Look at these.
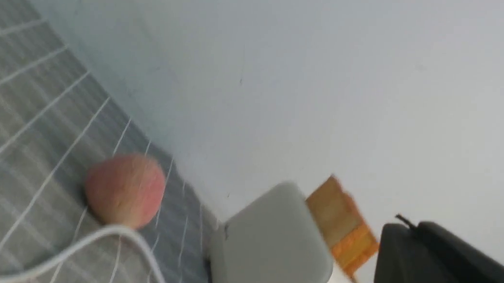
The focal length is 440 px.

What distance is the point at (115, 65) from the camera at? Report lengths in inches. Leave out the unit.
28.2
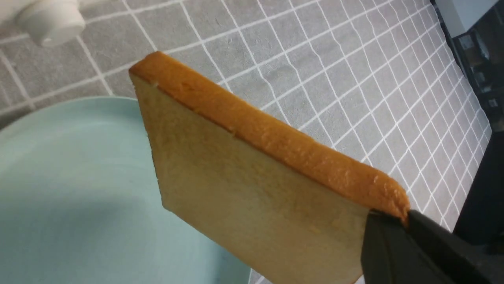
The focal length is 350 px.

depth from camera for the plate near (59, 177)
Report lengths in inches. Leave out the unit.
9.1
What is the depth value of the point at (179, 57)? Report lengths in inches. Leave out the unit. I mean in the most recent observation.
12.6
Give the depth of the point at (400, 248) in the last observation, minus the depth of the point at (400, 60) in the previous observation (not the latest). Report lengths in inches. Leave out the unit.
-26.2
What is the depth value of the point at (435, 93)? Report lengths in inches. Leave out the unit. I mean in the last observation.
28.5
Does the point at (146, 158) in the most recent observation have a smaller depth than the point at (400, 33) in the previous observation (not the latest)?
Yes.
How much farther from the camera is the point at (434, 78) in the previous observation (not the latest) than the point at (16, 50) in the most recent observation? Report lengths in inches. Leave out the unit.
21.5
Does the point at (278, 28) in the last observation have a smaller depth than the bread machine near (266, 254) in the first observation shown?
Yes.
